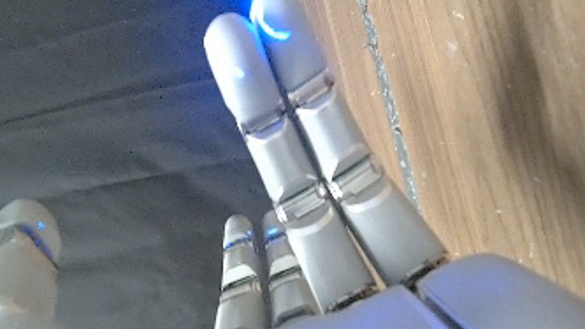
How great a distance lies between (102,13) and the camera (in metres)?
0.54

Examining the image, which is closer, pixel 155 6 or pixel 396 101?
pixel 396 101

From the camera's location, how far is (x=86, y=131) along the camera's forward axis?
507 millimetres

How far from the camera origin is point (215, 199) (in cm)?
50.8

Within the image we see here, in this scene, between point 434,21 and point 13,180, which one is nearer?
point 434,21

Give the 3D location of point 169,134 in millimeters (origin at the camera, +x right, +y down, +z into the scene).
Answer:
(-161, -33, 518)

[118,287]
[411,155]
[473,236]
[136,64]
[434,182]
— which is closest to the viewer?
[473,236]

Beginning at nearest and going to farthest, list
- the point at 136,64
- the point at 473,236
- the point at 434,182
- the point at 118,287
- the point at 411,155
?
the point at 473,236, the point at 434,182, the point at 411,155, the point at 118,287, the point at 136,64

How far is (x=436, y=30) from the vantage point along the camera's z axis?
0.20 metres

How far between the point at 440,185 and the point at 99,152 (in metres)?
0.43

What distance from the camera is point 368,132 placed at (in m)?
0.34

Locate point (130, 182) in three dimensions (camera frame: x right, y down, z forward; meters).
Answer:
(-0.208, 0.023, 0.500)

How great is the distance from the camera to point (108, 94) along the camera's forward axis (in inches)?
20.43

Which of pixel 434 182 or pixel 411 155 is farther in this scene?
pixel 411 155

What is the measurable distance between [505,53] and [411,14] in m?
0.08

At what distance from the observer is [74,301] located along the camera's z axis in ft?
1.52

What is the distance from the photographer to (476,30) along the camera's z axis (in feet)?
0.56

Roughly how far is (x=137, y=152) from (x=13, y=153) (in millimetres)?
153

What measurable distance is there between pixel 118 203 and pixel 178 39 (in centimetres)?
21.2

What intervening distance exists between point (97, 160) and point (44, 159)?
6.5 cm

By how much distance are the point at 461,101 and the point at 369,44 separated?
0.388 feet

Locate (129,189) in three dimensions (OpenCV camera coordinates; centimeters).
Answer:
(-21.0, 3.1, 49.8)

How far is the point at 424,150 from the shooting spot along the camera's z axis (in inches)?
9.43
